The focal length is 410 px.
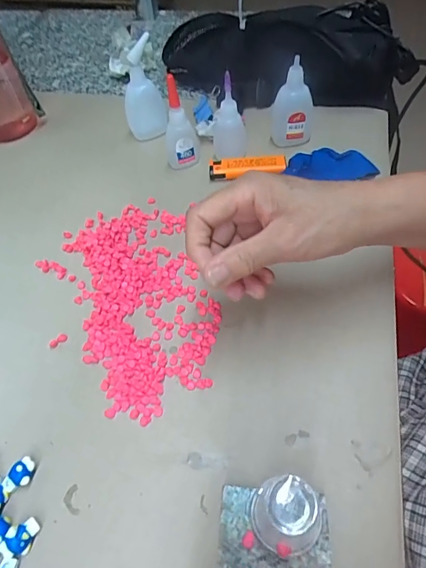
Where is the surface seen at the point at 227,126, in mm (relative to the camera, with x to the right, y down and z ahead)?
(15, -164, 426)

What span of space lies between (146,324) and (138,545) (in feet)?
0.505

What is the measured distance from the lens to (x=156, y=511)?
25.6 cm

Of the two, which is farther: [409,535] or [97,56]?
[97,56]

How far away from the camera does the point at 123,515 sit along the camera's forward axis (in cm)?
25.6

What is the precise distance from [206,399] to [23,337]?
16.4cm

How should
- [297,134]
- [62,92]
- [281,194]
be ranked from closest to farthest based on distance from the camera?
[281,194], [297,134], [62,92]

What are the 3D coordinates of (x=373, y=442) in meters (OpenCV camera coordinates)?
(0.105, 0.103, 0.268)

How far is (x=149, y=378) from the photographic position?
0.303 m

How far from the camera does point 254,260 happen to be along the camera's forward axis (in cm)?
25.3

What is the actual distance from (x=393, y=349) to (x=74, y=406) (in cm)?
24.0

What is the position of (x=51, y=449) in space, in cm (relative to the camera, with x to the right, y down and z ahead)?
(-11.2, 11.4, 28.2)

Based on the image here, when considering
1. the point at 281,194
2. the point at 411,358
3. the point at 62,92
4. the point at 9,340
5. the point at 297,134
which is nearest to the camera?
the point at 281,194

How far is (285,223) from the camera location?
0.253m

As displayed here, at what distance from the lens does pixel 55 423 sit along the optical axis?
0.293 metres

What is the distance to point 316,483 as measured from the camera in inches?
10.17

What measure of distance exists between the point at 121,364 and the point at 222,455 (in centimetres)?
10.0

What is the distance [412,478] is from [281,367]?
12.6 cm

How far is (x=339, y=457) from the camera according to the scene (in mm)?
266

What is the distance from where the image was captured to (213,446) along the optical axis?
27.6 cm

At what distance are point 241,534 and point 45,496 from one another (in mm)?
129

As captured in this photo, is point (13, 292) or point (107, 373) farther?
point (13, 292)

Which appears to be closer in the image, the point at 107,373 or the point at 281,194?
the point at 281,194
